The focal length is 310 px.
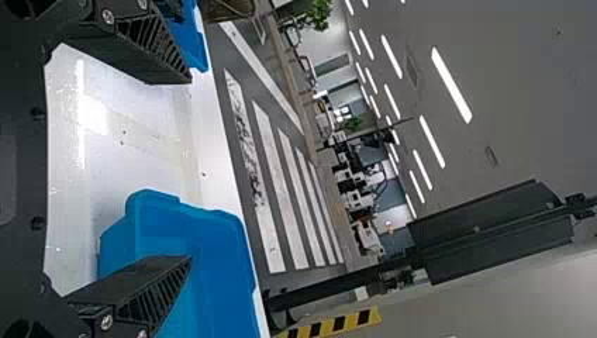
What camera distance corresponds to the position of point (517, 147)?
11.000ft

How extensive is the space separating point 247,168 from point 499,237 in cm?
216.5

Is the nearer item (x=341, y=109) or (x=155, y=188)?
(x=155, y=188)

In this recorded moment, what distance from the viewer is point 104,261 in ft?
1.036

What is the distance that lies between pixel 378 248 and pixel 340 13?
6.171 m

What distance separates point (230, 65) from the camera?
3.650 m

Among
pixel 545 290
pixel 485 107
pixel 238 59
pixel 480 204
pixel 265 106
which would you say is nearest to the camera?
pixel 480 204

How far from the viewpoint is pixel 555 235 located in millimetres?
1472

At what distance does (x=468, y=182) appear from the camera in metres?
5.170

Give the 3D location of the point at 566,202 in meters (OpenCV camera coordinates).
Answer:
(1.226, 0.161, 1.411)

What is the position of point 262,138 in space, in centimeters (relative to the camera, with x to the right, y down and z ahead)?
(-51.0, -36.3, 384.9)

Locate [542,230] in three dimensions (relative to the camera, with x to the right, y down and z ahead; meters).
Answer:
(1.156, 0.303, 1.463)

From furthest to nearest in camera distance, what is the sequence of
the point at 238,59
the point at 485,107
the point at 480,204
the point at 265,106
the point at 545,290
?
the point at 265,106 → the point at 238,59 → the point at 485,107 → the point at 545,290 → the point at 480,204

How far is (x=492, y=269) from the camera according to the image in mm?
2241

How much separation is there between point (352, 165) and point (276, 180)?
15.825ft

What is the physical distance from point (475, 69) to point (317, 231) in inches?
125.57

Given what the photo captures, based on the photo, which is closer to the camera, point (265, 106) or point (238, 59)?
point (238, 59)

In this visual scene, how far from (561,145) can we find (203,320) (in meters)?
3.303

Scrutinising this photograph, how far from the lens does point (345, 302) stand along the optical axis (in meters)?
5.029

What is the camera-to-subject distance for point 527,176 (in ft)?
11.020

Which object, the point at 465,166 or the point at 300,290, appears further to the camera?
the point at 465,166

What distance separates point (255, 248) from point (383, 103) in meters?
5.727

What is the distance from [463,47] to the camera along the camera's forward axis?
3643mm
